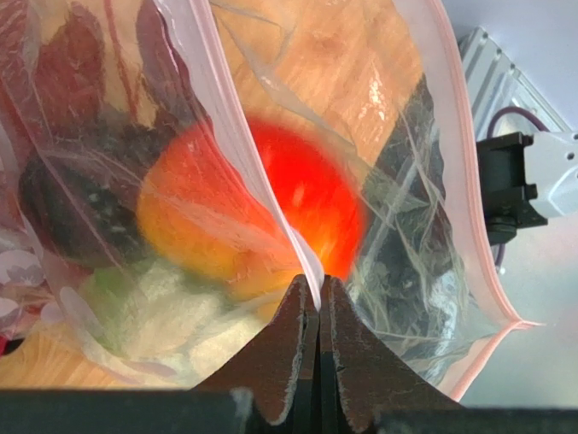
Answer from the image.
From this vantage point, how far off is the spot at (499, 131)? 69.9cm
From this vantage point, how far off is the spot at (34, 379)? 37.5cm
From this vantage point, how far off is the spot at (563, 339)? 65.8cm
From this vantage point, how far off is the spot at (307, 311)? 11.7cm
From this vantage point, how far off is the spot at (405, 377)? 8.4cm
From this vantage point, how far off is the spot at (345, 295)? 12.9cm
